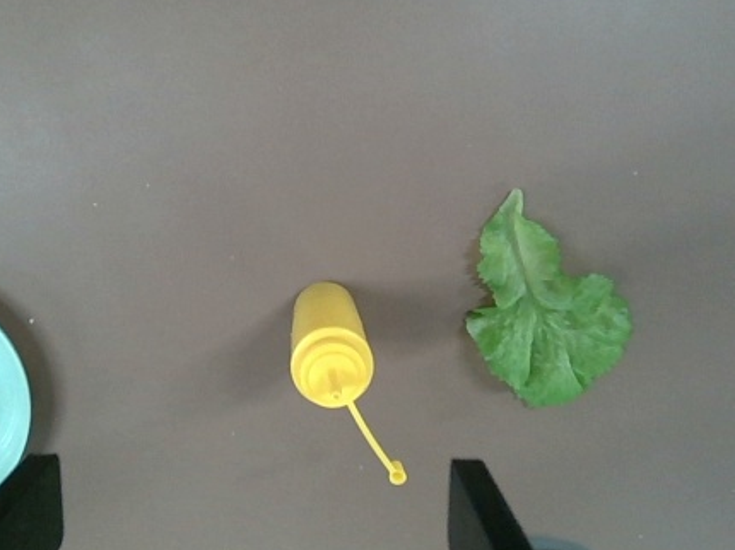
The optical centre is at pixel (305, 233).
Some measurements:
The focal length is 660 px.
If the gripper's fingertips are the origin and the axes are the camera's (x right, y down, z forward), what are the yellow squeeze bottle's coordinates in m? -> (0.026, 0.009, 0.204)
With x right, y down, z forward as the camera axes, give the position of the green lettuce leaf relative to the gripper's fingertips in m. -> (0.203, 0.018, 0.349)
